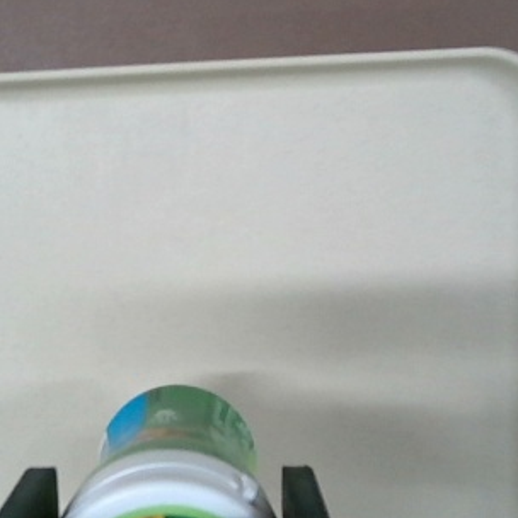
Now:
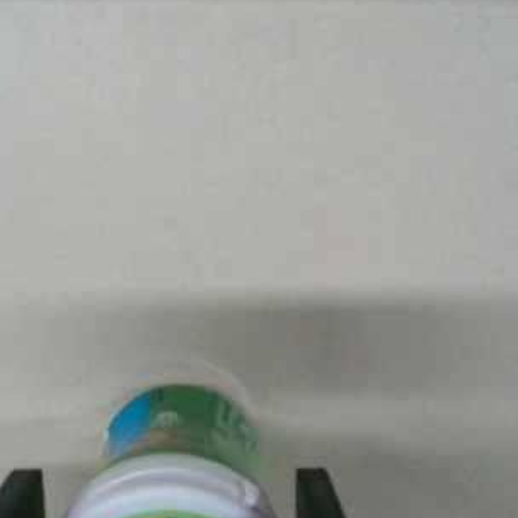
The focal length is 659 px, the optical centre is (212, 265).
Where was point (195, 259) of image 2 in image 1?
[120, 298]
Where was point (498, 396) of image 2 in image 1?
[368, 394]
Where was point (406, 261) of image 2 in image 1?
[287, 291]
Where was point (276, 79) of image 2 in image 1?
[175, 155]
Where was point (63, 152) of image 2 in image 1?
[14, 221]
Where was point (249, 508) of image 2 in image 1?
moved
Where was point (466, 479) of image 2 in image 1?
[347, 461]
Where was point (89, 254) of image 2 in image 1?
[39, 298]
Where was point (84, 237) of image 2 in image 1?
[34, 285]
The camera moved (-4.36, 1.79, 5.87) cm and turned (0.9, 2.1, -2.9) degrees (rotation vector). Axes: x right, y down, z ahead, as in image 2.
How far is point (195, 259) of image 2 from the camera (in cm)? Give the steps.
Match in image 1: (120, 298)
Lens distortion: small
Corrected for the turn = (120, 298) rotated by (-0.9, -2.1, 2.9) degrees = (93, 303)
Parallax in x = 93 − 195 = -102 px
Pixels from centre = 93 − 212 = -119 px
Depth = (focal length × move right − pixels from centre × move ahead) / parallax = (659 × (-4.36) − (-119) × 5.87) / (-102) = (-2873.24 − (-698.53)) / (-102) = -2174.71 / (-102) = 21.3 cm
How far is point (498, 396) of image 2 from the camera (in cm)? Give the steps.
Match in image 1: (368, 394)
Lens distortion: small
Corrected for the turn = (368, 394) rotated by (-0.9, -2.1, 2.9) degrees = (336, 411)
Parallax in x = 336 − 498 = -162 px
Pixels from centre = 336 − 212 = 124 px
Depth = (focal length × move right − pixels from centre × move ahead) / parallax = (659 × (-4.36) − 124 × 5.87) / (-162) = (-2873.24 − 727.88) / (-162) = -3601.12 / (-162) = 22.2 cm
